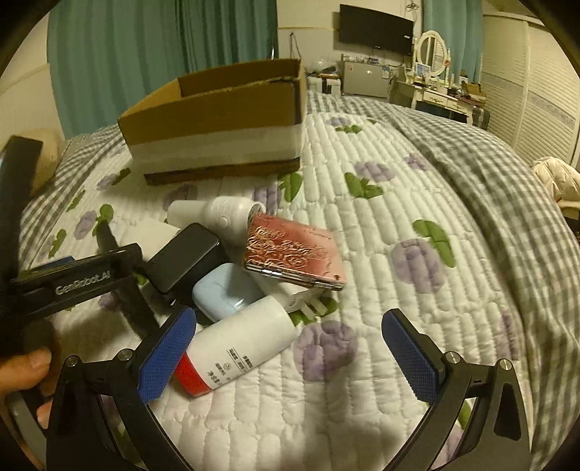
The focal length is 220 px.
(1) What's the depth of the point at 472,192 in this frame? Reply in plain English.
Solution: The range from the camera to the point at 472,192 is 0.175 m.
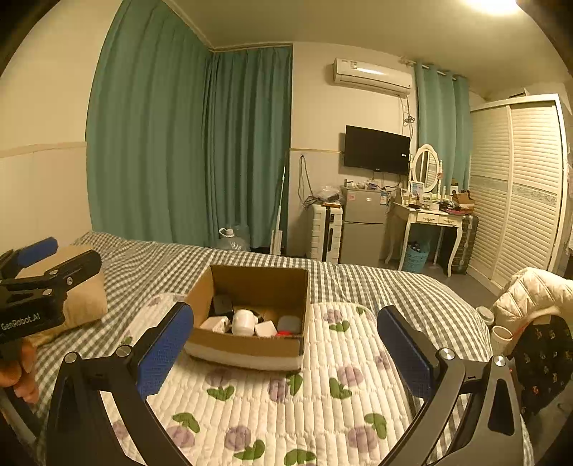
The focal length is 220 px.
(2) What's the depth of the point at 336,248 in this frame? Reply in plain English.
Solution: The range from the camera to the point at 336,248 is 1.999 m.
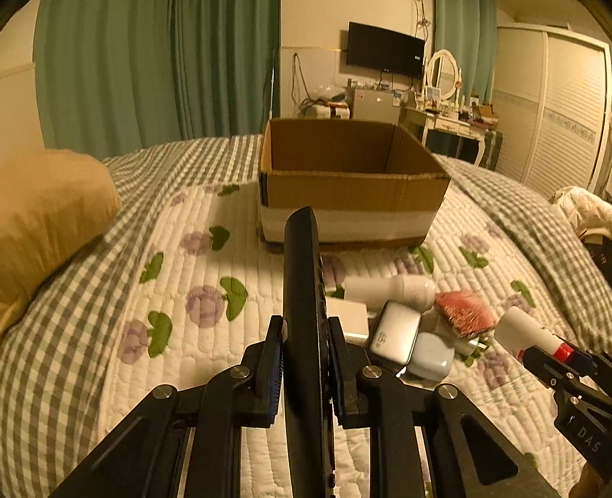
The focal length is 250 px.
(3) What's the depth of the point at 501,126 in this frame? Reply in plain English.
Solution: The range from the camera to the point at 501,126 is 1.769 m.
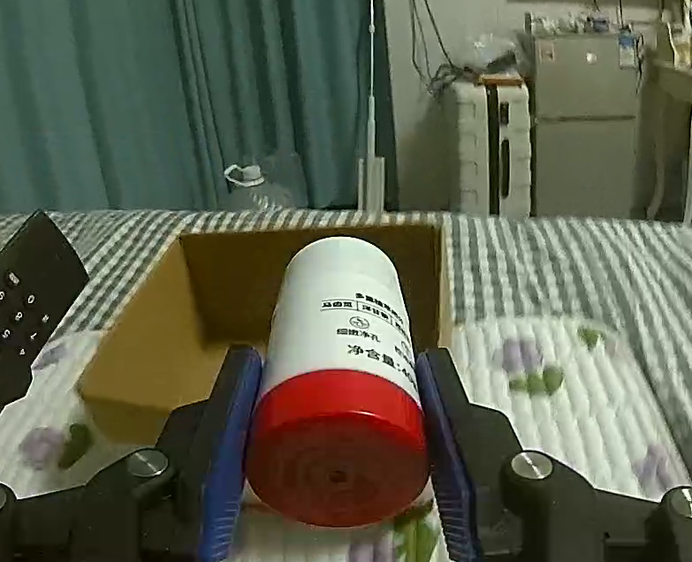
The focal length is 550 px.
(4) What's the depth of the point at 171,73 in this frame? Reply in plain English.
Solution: The range from the camera to the point at 171,73 is 2.168 m.
